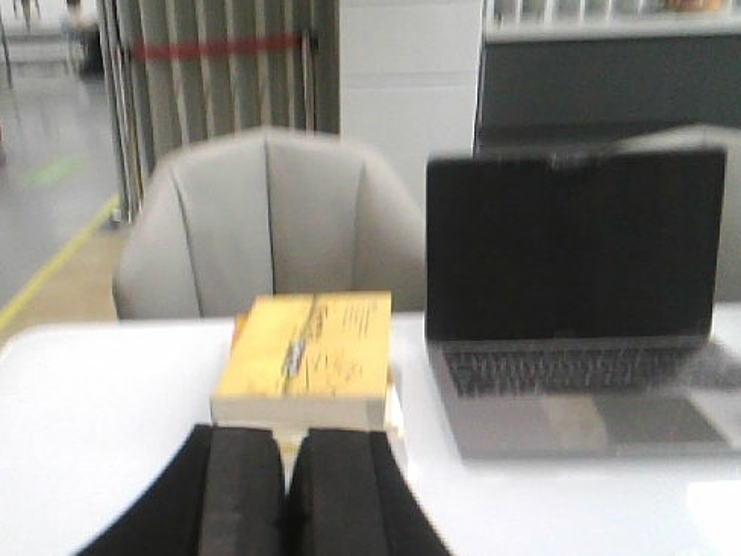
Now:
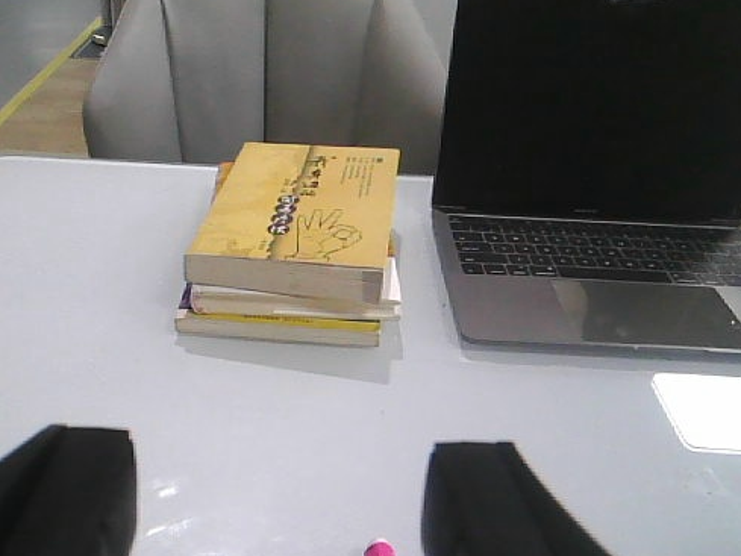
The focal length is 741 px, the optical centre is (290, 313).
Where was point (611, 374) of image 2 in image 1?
[599, 477]
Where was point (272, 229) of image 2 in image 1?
[284, 370]
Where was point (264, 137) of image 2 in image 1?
[273, 289]
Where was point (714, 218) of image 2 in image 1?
[682, 330]
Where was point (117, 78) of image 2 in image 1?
[141, 252]
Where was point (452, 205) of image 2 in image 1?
[443, 337]
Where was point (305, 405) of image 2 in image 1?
hidden
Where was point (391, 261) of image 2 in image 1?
[391, 390]
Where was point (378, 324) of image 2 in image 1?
hidden
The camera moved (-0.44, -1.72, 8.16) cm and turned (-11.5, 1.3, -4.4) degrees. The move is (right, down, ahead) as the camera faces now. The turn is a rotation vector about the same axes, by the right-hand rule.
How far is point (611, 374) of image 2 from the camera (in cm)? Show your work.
Same point in image 1: (599, 477)
Lens distortion: small
Corrected for the turn = (599, 477) rotated by (11.5, -1.3, 4.4) degrees = (564, 347)
Shift in x = 564 - 611 = -47 px
Pixels from centre = 564 - 290 = 274 px
Depth = (focal length * move right - pixels from centre * move ahead) / shift = (741 * (-0.44) - 274 * 8.16) / (-47) = (-326.04 - 2235.84) / (-47) = -2561.88 / (-47) = 54.5 cm
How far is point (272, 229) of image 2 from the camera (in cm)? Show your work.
Same point in image 1: (284, 370)
Lens distortion: small
Corrected for the turn = (284, 370) rotated by (11.5, -1.3, 4.4) degrees = (268, 220)
Shift in y = 220 - 229 = -9 px, too small to triangulate
Estimated depth: about 56.3 cm
